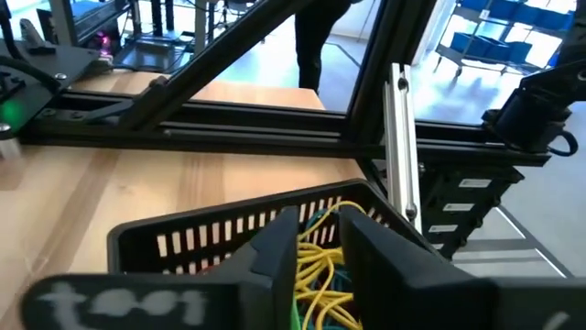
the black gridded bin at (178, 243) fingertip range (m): 0.09
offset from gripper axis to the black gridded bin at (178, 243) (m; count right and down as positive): [-0.07, 0.04]
